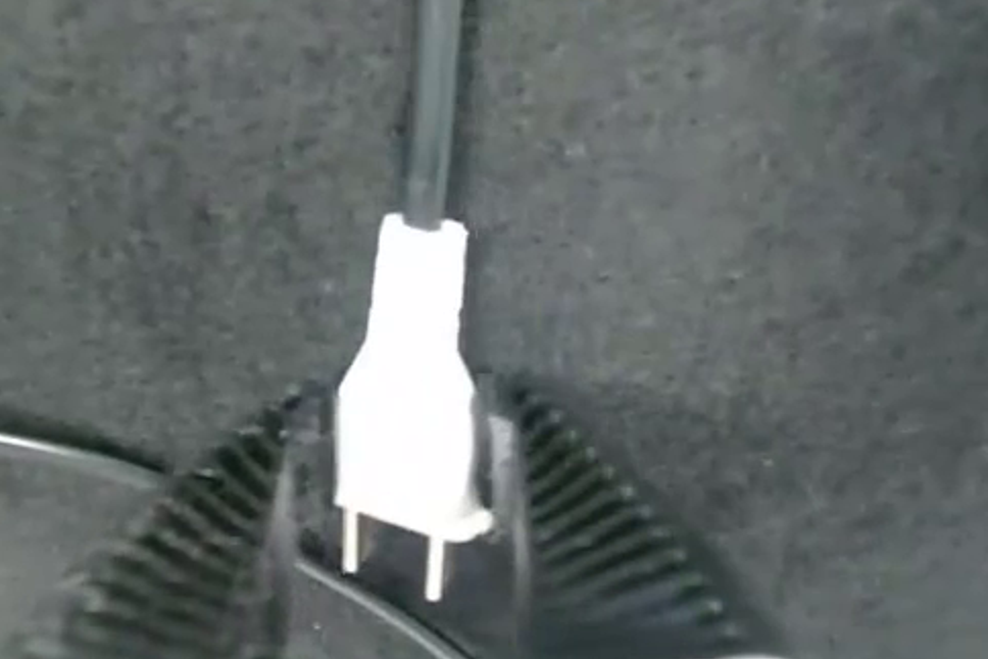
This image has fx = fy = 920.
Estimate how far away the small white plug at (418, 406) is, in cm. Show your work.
Physical size ≈ 1.8 cm
Opposite edges: (336, 414), (474, 402)
Size in pixels = √((474 − 336)² + (414 − 402)²) = 139 px
Depth = focal length × physical size / size in pixels = 920 × 1.8 / 139 = 11.9 cm
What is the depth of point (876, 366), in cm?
12.0
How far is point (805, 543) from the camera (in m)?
0.136
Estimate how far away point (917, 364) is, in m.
0.120
